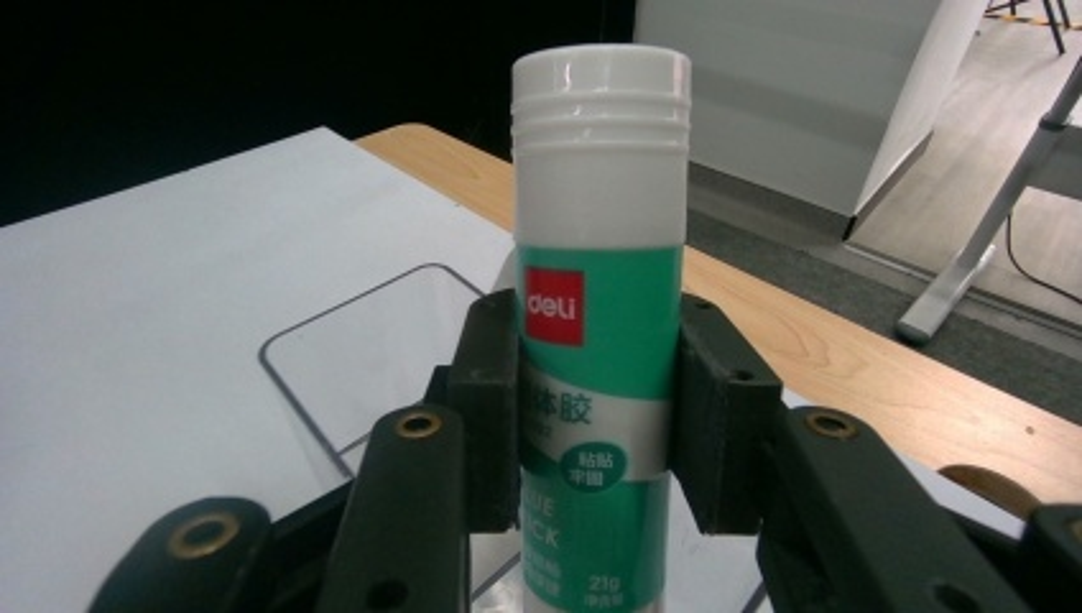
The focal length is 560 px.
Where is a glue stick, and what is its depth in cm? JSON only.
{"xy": [603, 95], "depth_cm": 7.6}
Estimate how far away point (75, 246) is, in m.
0.37
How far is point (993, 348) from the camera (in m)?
1.16
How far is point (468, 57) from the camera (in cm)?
114.2
